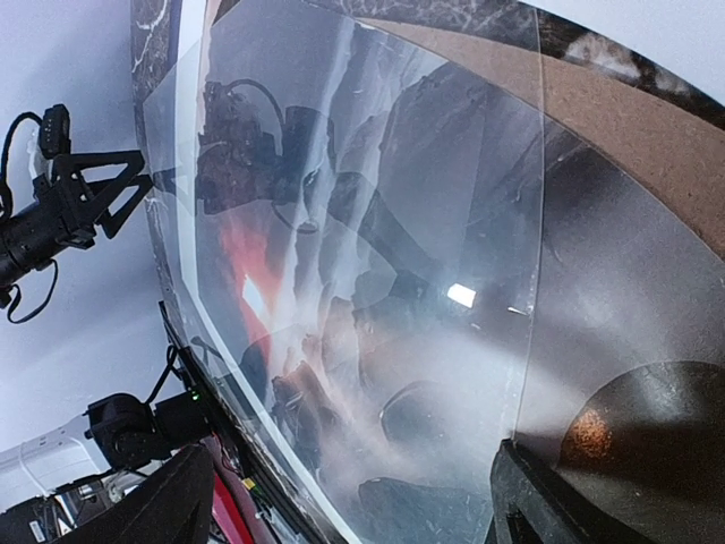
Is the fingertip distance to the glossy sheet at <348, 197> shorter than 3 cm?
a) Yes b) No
b
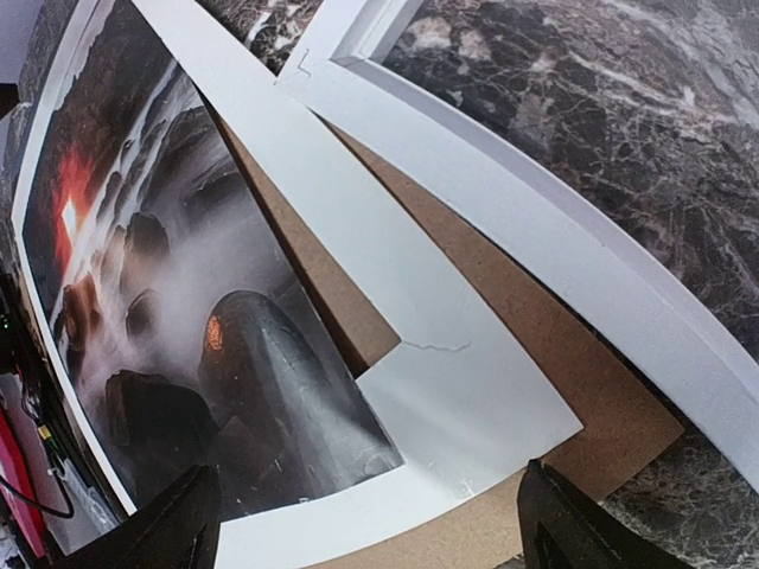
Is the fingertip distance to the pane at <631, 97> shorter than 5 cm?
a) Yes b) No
b
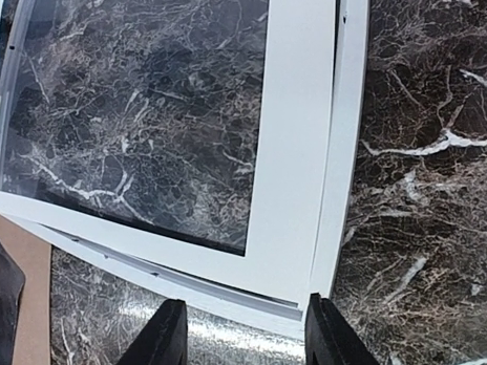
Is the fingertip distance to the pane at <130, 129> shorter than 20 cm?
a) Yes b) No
b
